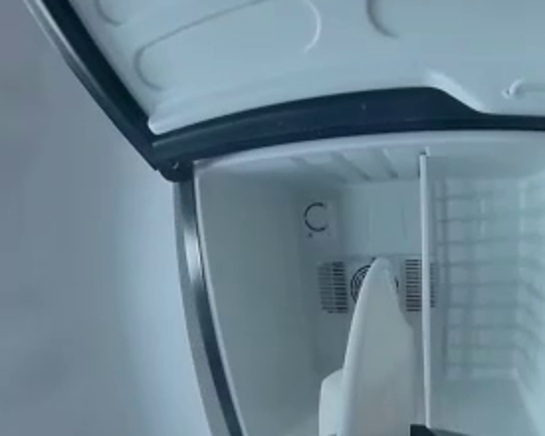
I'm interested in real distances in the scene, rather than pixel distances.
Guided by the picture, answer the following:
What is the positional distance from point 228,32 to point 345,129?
0.370ft

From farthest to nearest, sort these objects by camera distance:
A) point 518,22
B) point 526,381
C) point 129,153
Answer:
point 129,153 > point 526,381 > point 518,22

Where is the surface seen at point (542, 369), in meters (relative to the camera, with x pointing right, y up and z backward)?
(0.344, -0.196, -0.250)

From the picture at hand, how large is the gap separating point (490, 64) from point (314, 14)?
4.27 inches

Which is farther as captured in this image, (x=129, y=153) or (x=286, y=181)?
(x=129, y=153)

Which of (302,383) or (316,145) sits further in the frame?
(302,383)

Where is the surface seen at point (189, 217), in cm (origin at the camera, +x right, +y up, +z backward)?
(-9.1, 0.2, -35.2)

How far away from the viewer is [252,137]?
0.257 metres

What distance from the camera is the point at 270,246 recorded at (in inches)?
17.48

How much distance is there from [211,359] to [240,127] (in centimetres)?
26.0

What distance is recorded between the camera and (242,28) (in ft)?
0.642

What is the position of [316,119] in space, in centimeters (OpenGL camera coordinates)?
(2.8, 7.2, -22.2)

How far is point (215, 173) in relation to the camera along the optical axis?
35.1cm

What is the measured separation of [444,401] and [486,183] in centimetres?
34.8

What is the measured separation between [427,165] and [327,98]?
0.417 ft

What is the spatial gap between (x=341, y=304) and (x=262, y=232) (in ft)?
0.593

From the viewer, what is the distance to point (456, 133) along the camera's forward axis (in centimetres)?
21.8

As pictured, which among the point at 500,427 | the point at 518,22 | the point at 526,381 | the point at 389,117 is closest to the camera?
the point at 518,22

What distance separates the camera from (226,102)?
0.238 metres

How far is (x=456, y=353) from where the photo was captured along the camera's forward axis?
0.385 meters

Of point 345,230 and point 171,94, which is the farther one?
point 345,230

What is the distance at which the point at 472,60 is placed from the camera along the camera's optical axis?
151 mm

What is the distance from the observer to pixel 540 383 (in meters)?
0.249
